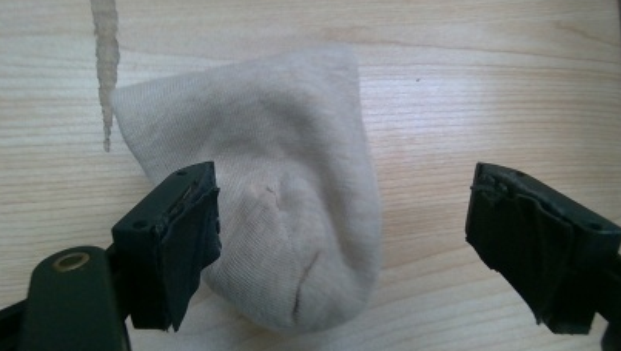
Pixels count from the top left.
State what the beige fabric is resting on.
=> The beige fabric is on a light wood-grain surface.
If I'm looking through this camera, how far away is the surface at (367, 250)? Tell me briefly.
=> From the viewpoint of this photo, the surface at (367, 250) is 14.4 cm away.
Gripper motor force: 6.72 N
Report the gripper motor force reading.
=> The gripper motor force is 6.72 N.
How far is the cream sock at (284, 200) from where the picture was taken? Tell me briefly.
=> The cream sock at (284, 200) appears at a camera distance of 13.6 cm.
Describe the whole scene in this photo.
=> A crumpled piece of beige ribbed fabric lies on a light wood-grain surface. Two black gripper fingers reach in from the left and right edges of the view. A brownish-grey streak marks the surface near the top left.
